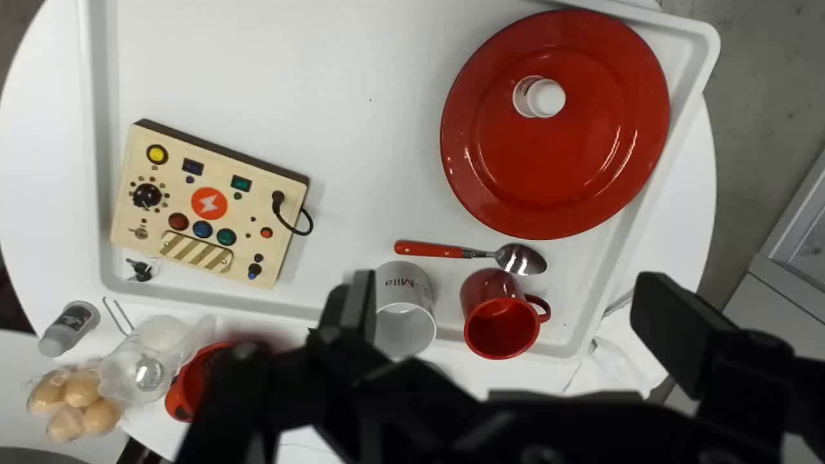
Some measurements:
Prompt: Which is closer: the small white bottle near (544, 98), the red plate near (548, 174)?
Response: Should be the small white bottle.

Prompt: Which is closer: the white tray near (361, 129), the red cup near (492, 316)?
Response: Should be the white tray.

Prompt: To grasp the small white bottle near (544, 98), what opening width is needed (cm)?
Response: It's about 4.1 cm across.

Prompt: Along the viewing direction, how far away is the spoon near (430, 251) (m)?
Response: It's 0.599 m away.

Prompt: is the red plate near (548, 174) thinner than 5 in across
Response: No.

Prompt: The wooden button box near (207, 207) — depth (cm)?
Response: Roughly 54.3 cm from the viewpoint.

